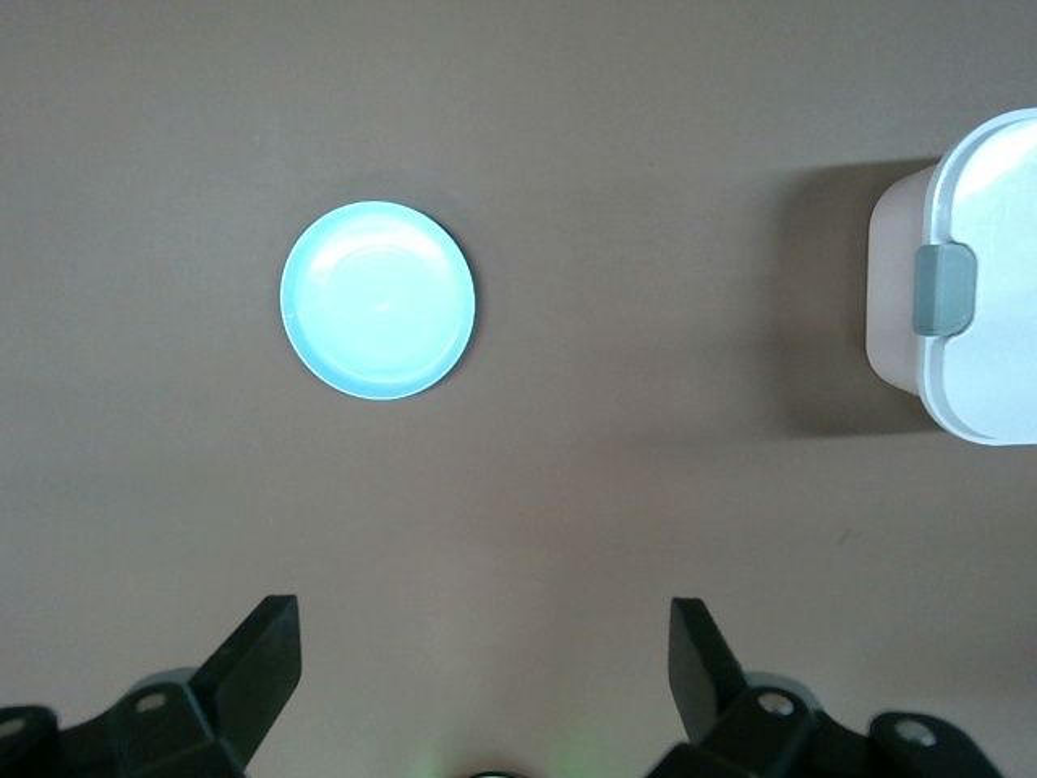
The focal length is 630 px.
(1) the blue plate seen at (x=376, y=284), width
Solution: Approximately 0.182 meters
